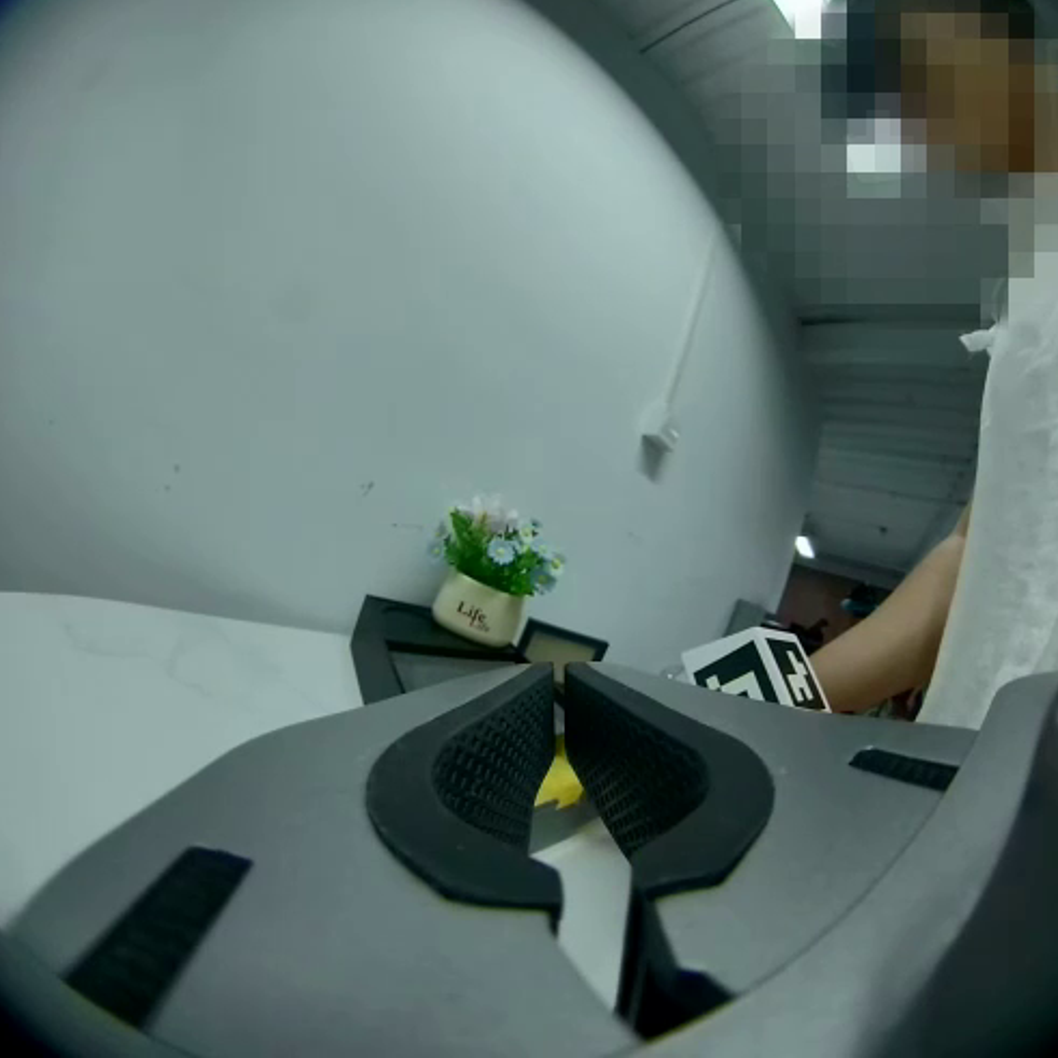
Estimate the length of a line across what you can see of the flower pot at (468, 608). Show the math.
Actual size ~ 12.0 cm
Opposite edges: (437, 594), (519, 628)
Apparent size = sqrt((519 - 437)**2 + (628 - 594)**2) = 89 px
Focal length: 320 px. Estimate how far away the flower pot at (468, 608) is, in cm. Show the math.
Distance = focal length * actual size / apparent size = 320 * 12.0 / 89 = 43.1 cm
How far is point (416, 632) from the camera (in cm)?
36.6
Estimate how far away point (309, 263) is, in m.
0.299
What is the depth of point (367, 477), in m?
0.406
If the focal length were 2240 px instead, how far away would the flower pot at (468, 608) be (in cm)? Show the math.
Distance = focal length * actual size / apparent size = 2240 * 12.0 / 89 = 302.0 cm
